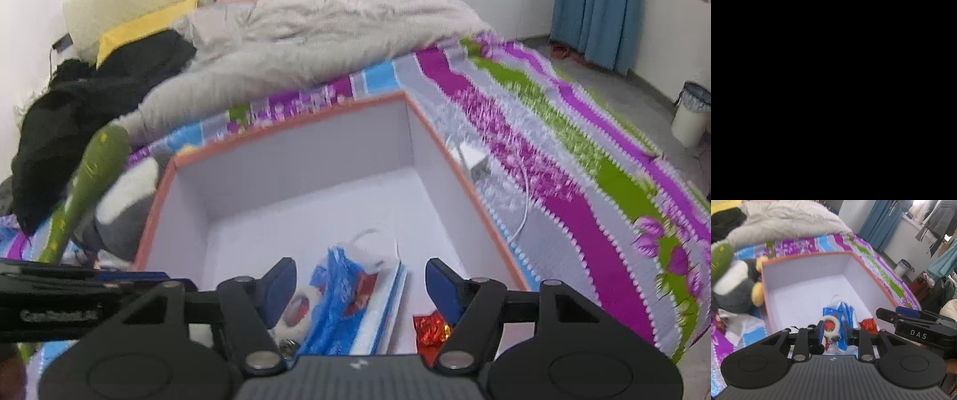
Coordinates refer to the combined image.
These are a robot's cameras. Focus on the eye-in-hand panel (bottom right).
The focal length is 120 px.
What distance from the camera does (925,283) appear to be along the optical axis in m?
1.164

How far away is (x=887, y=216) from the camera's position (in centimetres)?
148.8

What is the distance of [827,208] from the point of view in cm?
137.3

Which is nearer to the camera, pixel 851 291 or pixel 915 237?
pixel 851 291

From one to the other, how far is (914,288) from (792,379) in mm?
1719

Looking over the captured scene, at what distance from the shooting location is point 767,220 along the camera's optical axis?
433 mm

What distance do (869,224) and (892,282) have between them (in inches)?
74.39

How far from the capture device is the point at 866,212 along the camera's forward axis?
1.671 metres

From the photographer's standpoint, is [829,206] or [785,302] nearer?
[785,302]

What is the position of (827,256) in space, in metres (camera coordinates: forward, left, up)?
(0.354, 0.020, 0.129)

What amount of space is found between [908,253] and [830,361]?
2.253 meters

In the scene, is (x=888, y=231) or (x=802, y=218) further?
(x=888, y=231)

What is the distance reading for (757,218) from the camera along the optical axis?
0.461 metres

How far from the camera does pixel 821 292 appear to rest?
388 millimetres

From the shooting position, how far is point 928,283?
1156 mm

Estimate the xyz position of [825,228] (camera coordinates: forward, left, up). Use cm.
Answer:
(61.2, 4.9, 41.7)

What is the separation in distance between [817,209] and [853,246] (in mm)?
588
